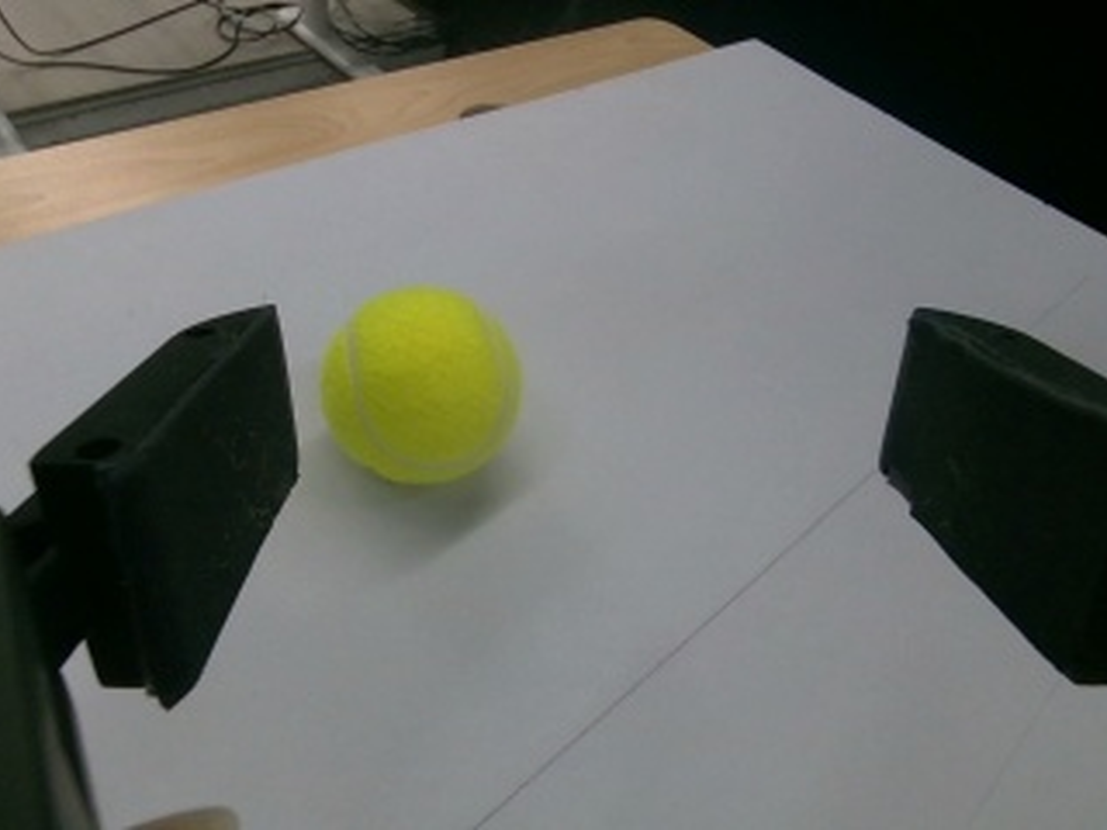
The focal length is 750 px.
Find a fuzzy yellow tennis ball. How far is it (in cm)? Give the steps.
Pixel: (423, 385)
Edge pixels: (323, 387), (520, 387)
Apparent span = 520 - 323 = 197 px
Actual span ~ 6.3 cm
Depth = focal length * actual span / apparent span = 750 * 6.3 / 197 = 24.0 cm
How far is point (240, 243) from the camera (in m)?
0.34
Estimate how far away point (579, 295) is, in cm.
35.2
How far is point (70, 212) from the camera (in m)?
0.37
